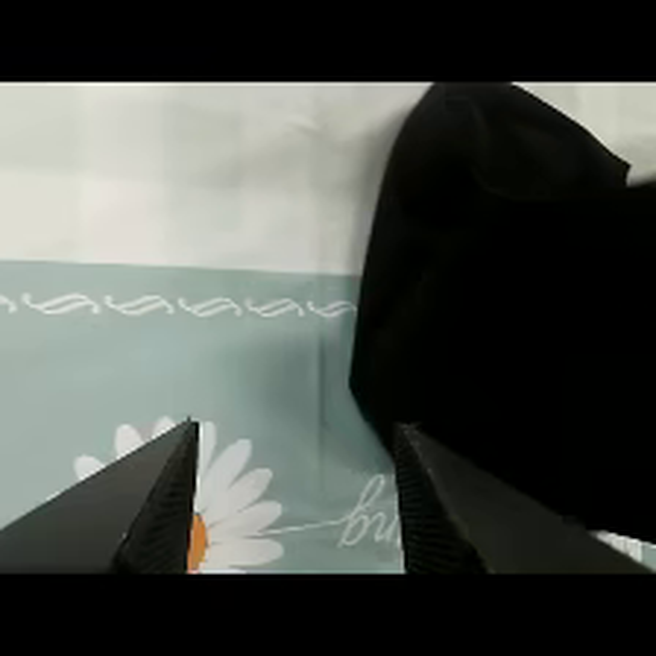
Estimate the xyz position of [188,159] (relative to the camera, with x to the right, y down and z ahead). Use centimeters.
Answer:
(-5.6, -8.6, 33.6)

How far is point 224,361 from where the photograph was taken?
1.120 ft

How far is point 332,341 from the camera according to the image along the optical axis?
36.9cm

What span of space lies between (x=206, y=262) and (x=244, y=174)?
49 mm

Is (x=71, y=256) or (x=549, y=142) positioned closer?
(x=71, y=256)

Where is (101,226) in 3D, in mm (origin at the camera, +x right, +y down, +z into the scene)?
(-92, -51, 316)

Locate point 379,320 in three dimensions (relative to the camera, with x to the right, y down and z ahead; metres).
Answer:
(0.039, -0.010, 0.372)

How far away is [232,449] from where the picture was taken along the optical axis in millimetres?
342

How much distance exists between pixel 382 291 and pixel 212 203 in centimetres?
9.9

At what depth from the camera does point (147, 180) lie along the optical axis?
1.071ft

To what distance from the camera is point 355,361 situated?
37.3 cm

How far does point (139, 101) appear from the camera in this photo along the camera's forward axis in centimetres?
32.6

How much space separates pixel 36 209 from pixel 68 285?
0.035m

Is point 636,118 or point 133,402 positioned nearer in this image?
point 133,402

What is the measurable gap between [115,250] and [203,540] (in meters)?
0.142

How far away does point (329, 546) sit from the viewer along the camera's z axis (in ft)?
1.197

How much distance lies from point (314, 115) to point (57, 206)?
5.54 inches

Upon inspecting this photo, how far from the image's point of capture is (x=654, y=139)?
48.5cm

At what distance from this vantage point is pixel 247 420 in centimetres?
34.6

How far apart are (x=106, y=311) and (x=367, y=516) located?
17.3 cm
